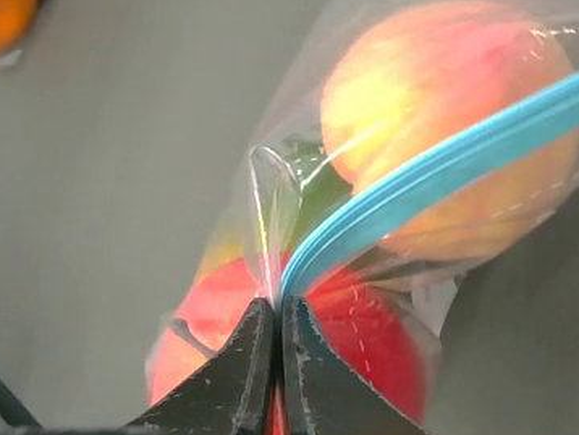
Relative to the camera, the teal zip strip located at (537, 109) sits at a depth of 13.4 centimeters.
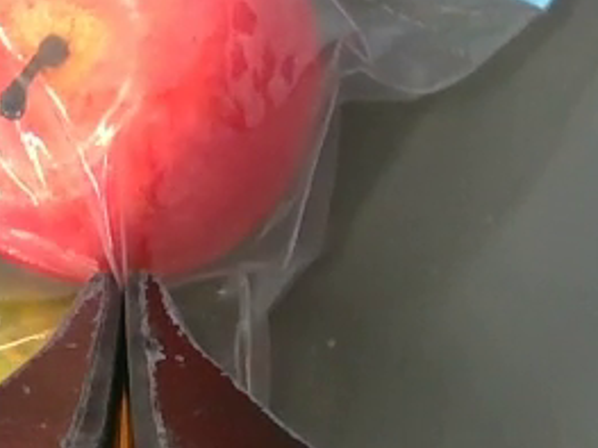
Relative to the camera, the red apple located at (103, 73) sits at a depth of 13.3 centimeters.
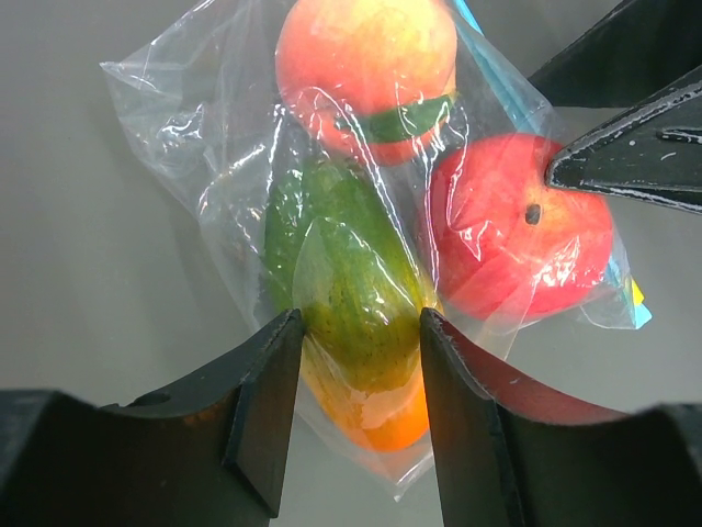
Relative to the camera, the green-and-orange fruit located at (351, 298) sits at a depth of 14.7 centimeters.
